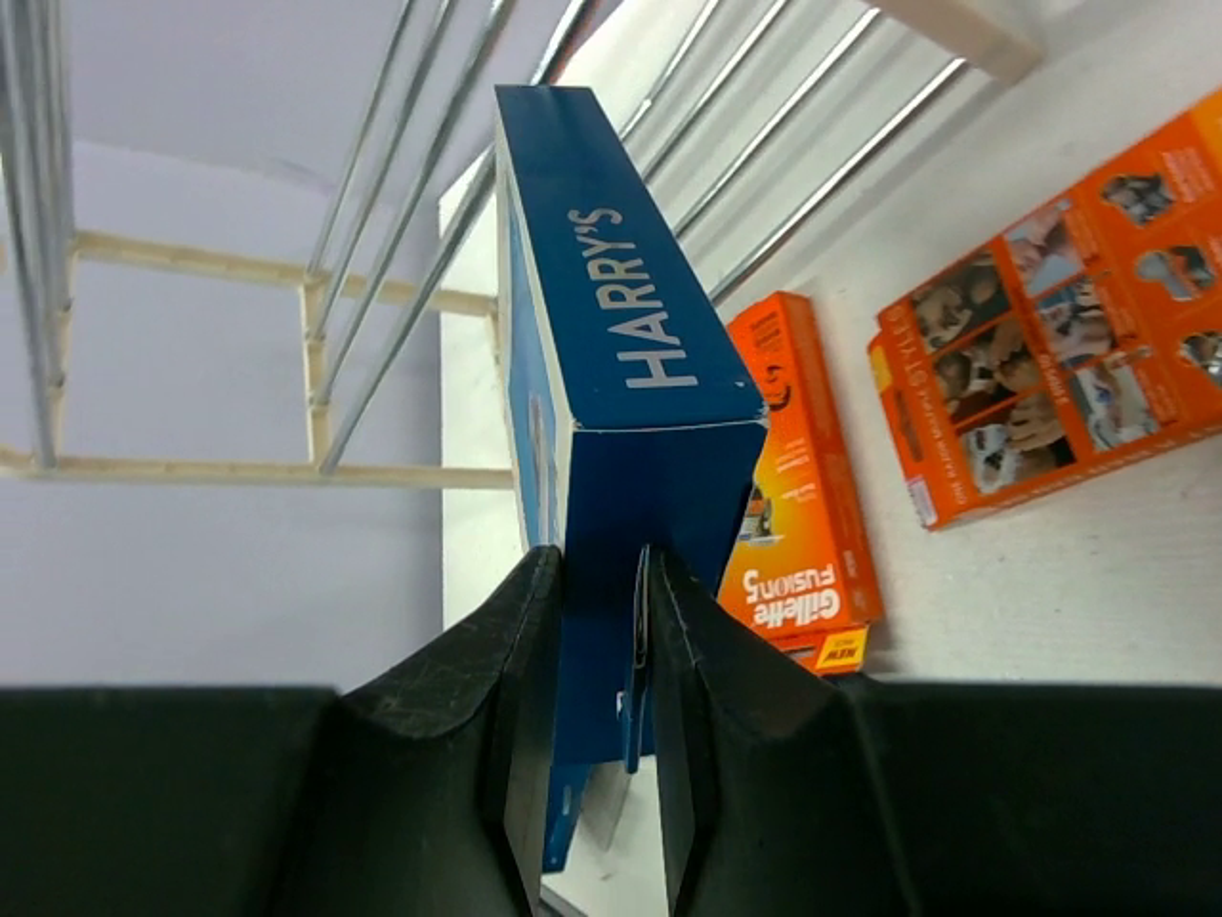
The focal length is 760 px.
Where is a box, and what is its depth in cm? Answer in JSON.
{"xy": [1054, 362], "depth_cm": 27.3}
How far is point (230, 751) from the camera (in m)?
0.032
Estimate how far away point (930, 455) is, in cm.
32.0
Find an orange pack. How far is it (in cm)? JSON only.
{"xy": [799, 583], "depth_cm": 37.4}
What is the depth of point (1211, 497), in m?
0.252
